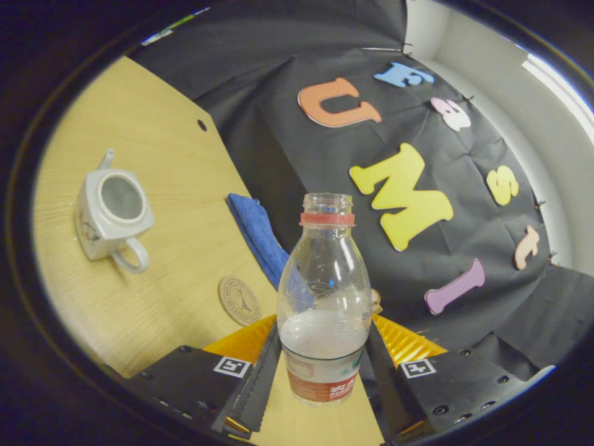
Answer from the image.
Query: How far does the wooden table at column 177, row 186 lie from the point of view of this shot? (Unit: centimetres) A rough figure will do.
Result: 35 cm
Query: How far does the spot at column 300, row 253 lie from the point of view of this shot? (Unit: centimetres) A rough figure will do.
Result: 11 cm
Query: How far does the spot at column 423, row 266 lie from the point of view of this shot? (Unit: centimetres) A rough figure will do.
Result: 59 cm
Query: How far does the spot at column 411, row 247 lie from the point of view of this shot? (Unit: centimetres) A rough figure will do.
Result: 61 cm
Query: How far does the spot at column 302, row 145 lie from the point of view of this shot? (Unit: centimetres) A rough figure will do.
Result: 71 cm
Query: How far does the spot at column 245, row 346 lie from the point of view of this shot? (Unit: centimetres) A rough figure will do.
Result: 9 cm
